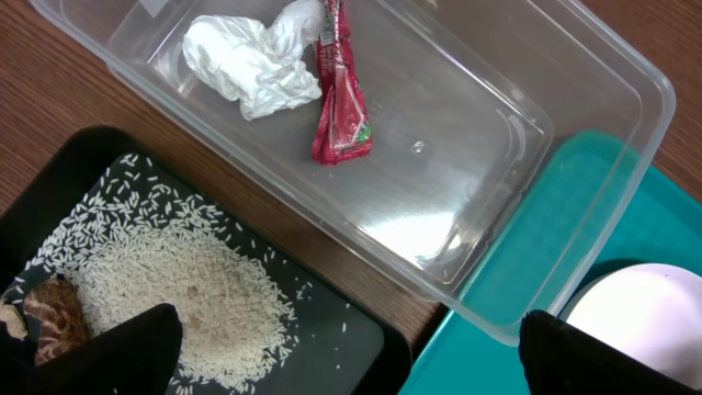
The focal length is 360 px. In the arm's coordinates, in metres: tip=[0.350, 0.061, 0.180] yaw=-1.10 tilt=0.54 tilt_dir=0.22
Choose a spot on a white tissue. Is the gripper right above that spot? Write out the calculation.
White tissue: pixel (242, 56)
Where the gripper would land: (314, 257)
Error right in the image ≈ -0.051 m
Error up in the image ≈ 0.130 m
Image right, in the arm's axes = (cos(yaw), sin(yaw)) = (cos(-1.10), sin(-1.10)) = (0.454, -0.891)
Image up, in the arm's axes = (-sin(yaw), cos(yaw)) = (0.891, 0.454)
Move = error right · image right + error up · image up = -0.051 · (0.454, -0.891) + 0.130 · (0.891, 0.454) = (0.093, 0.104) m
New position = tip + move = (0.350, 0.061) + (0.093, 0.104) = (0.443, 0.165) m
Distance to move = √(0.093² + 0.104²) = 0.140 m
Lined up (within 0.02 m)? 0.140 ≥ 0.02, so no
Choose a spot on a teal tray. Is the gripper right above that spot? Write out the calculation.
Teal tray: pixel (466, 363)
Where the gripper would land: (314, 257)
Error right in the image ≈ 0.125 m
Error up in the image ≈ -0.086 m
Image right, in the arm's axes = (cos(yaw), sin(yaw)) = (cos(-1.10), sin(-1.10)) = (0.454, -0.891)
Image up, in the arm's axes = (-sin(yaw), cos(yaw)) = (0.891, 0.454)
Move = error right · image right + error up · image up = 0.125 · (0.454, -0.891) + (-0.086) · (0.891, 0.454) = (-0.020, -0.150) m
New position = tip + move = (0.350, 0.061) + (-0.020, -0.150) = (0.330, -0.089) m
Distance to move = √((-0.020)² + (-0.150)²) = 0.151 m
Lined up (within 0.02 m)? 0.151 ≥ 0.02, so no
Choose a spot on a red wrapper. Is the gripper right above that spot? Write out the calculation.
Red wrapper: pixel (342, 144)
Where the gripper would land: (314, 257)
Error right in the image ≈ 0.016 m
Error up in the image ≈ 0.082 m
Image right, in the arm's axes = (cos(yaw), sin(yaw)) = (cos(-1.10), sin(-1.10)) = (0.454, -0.891)
Image up, in the arm's axes = (-sin(yaw), cos(yaw)) = (0.891, 0.454)
Move = error right · image right + error up · image up = 0.016 · (0.454, -0.891) + 0.082 · (0.891, 0.454) = (0.080, 0.023) m
New position = tip + move = (0.350, 0.061) + (0.080, 0.023) = (0.430, 0.084) m
Distance to move = √(0.080² + 0.023²) = 0.083 m
Lined up (within 0.02 m)? 0.083 ≥ 0.02, so no
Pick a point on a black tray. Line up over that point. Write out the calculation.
Black tray: pixel (101, 143)
Where the gripper would land: (314, 257)
Error right in the image ≈ -0.147 m
Error up in the image ≈ 0.079 m
Image right, in the arm's axes = (cos(yaw), sin(yaw)) = (cos(-1.10), sin(-1.10)) = (0.454, -0.891)
Image up, in the arm's axes = (-sin(yaw), cos(yaw)) = (0.891, 0.454)
Move = error right · image right + error up · image up = -0.147 · (0.454, -0.891) + 0.079 · (0.891, 0.454) = (0.004, 0.167) m
New position = tip + move = (0.350, 0.061) + (0.004, 0.167) = (0.354, 0.228) m
Distance to move = √(0.004² + 0.167²) = 0.167 m
Lined up to begin with (within 0.02 m)? 0.167 ≥ 0.02, so no
